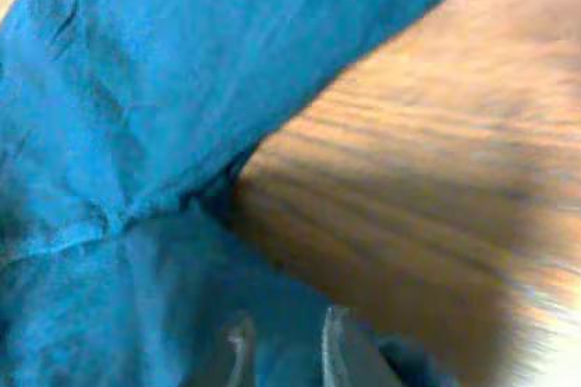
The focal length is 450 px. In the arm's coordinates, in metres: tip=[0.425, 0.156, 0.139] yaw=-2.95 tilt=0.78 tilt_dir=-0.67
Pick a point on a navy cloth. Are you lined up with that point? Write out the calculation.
Navy cloth: pixel (183, 32)
Where the gripper would land, going straight down: (452, 285)
Offset right in the picture ≈ -0.169 m
Offset up in the picture ≈ 0.163 m
Picture right, in the arm's axes = (cos(yaw), sin(yaw)) = (cos(-2.95), sin(-2.95)) = (-0.982, -0.190)
Picture up, in the arm's axes = (-sin(yaw), cos(yaw)) = (0.190, -0.982)
Move = offset right * picture right + offset up * picture up = -0.169 * (-0.982, -0.190) + 0.163 * (0.190, -0.982) = (0.197, -0.128) m
Goal = tip + move = (0.425, 0.156) + (0.197, -0.128) = (0.622, 0.028) m
Distance to move = sqrt(0.197^2 + (-0.128)^2) = 0.235 m
Lined up (within 0.02 m)? 0.235 >= 0.02, so no
